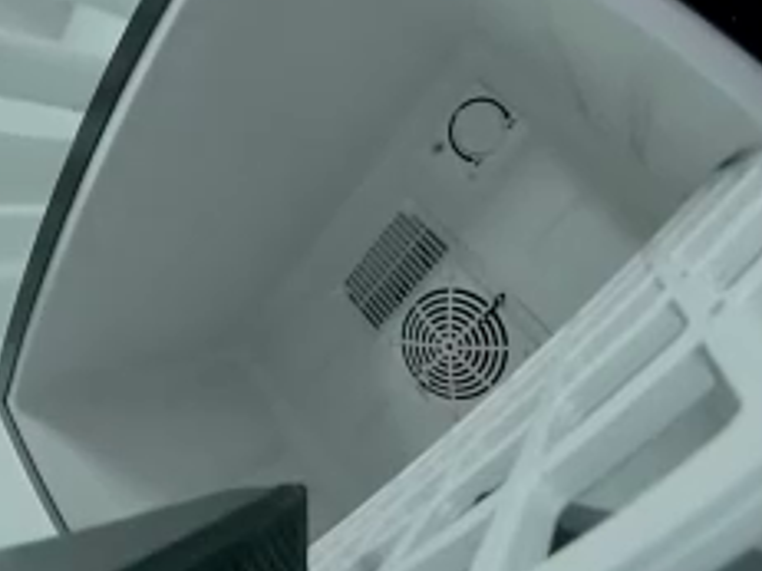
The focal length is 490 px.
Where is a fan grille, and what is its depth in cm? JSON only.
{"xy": [450, 325], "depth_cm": 34.3}
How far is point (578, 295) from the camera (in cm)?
30.8
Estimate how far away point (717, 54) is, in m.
0.102
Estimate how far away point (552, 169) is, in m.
0.314
